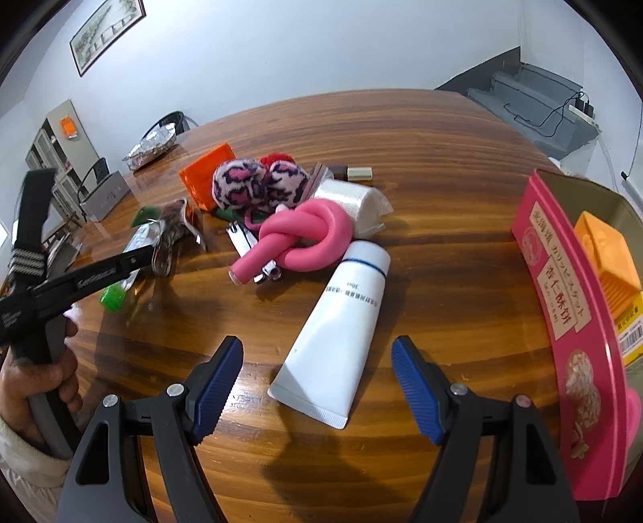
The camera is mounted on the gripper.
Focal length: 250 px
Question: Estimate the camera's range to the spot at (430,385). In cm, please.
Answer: 7.3 centimeters

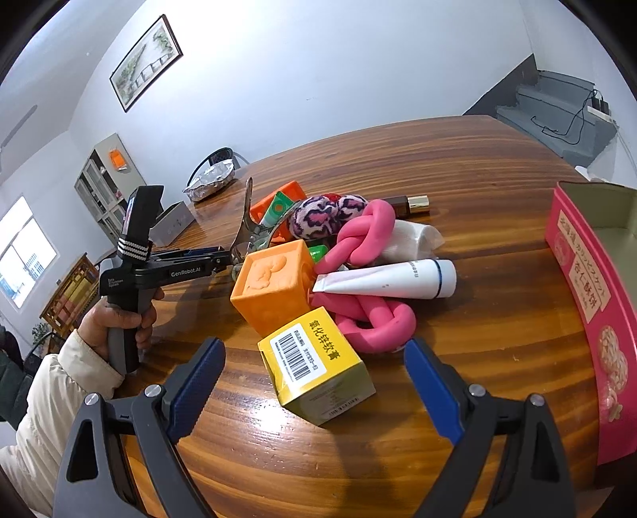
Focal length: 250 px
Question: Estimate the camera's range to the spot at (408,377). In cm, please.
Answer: 13.1 centimeters

